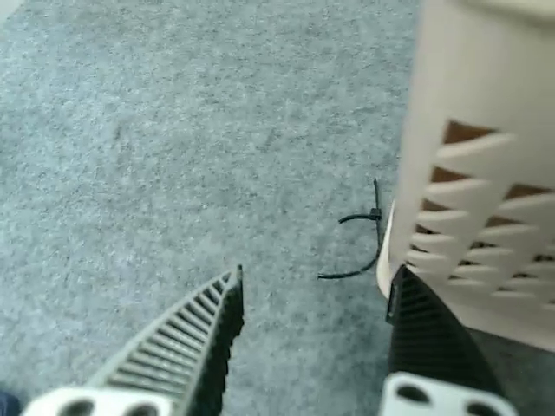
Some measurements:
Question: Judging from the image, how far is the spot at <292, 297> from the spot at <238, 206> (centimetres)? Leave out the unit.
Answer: 6.2

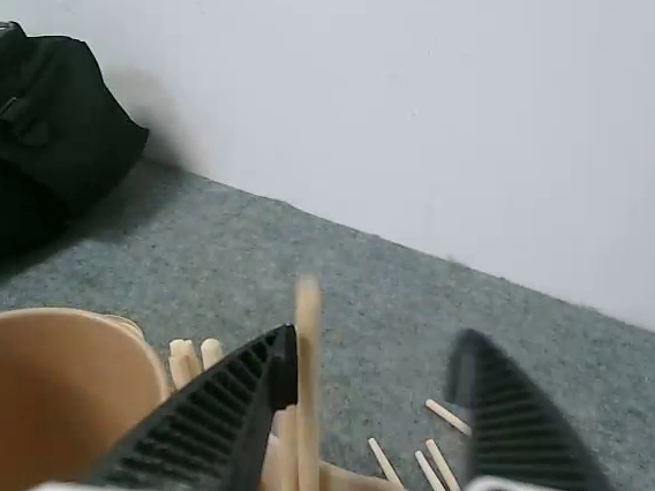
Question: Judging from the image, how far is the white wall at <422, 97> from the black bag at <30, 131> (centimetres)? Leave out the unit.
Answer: 37.1

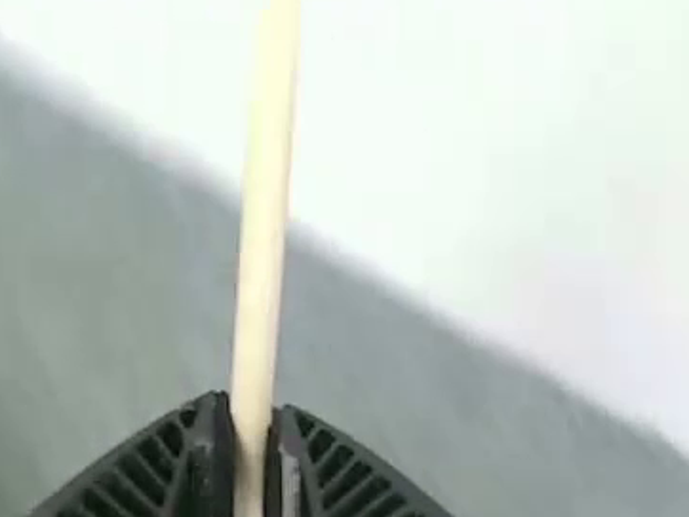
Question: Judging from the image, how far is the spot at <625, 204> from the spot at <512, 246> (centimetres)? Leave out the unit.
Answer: 6.7

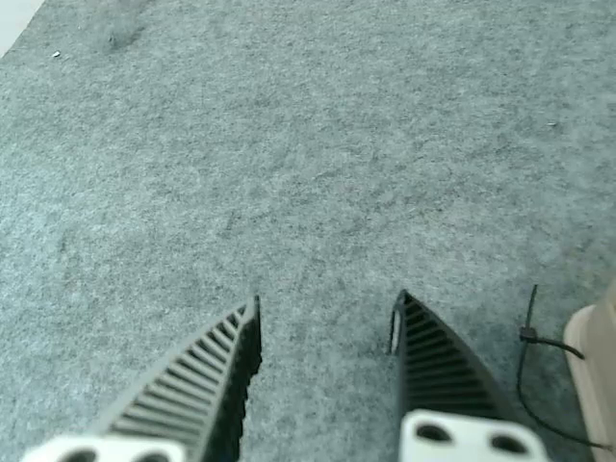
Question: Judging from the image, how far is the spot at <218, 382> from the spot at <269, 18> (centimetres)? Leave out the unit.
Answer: 32.7

